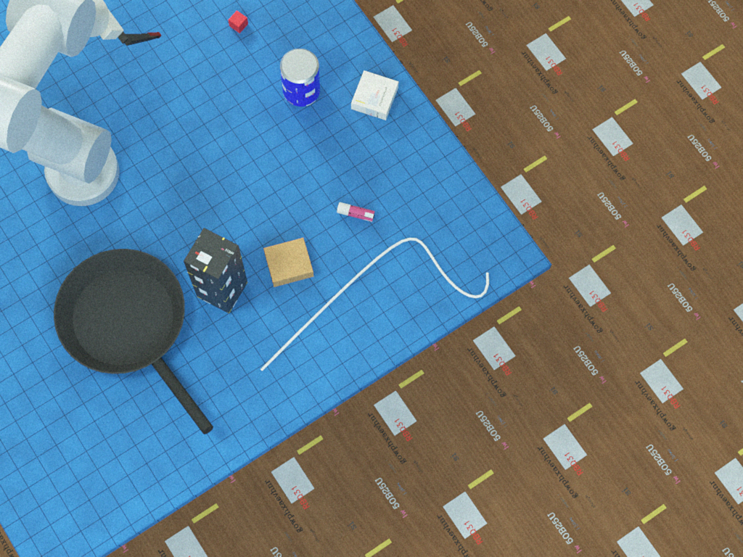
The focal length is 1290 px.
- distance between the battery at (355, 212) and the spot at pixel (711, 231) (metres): 1.3
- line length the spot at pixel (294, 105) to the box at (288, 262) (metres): 0.3
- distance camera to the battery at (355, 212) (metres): 2.5
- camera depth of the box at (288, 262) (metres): 2.4
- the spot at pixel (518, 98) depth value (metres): 3.5
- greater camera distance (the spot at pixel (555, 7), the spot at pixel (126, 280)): spot at pixel (555, 7)
